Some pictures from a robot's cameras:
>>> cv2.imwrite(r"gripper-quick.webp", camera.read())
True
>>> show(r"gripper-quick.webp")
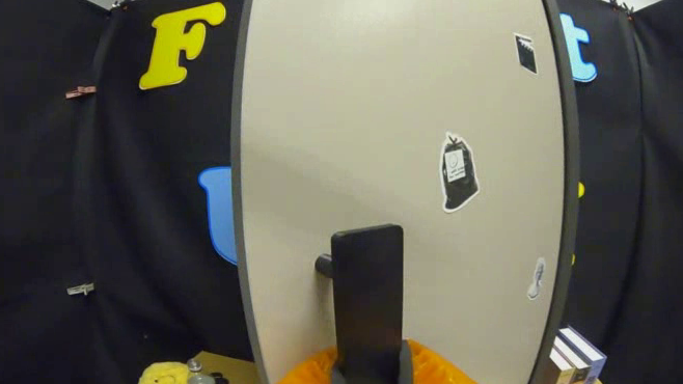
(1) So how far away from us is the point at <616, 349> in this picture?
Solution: 0.731 m
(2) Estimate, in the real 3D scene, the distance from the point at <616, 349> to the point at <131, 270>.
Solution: 1.617 m
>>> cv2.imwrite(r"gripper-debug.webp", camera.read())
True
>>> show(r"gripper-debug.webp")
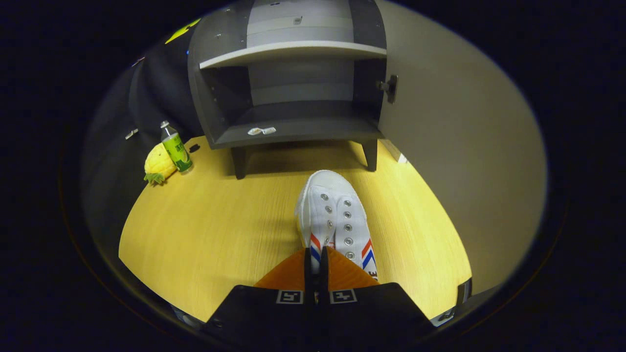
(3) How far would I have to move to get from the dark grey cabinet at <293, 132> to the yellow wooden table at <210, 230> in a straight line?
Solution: 0.291 m
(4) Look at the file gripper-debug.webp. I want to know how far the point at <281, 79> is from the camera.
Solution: 0.438 m
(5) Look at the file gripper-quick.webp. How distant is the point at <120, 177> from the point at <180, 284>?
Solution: 0.413 m
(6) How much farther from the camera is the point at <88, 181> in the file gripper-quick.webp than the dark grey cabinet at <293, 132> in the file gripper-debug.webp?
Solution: 0.603 m
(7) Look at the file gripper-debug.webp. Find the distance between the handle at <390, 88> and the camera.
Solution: 0.200 m
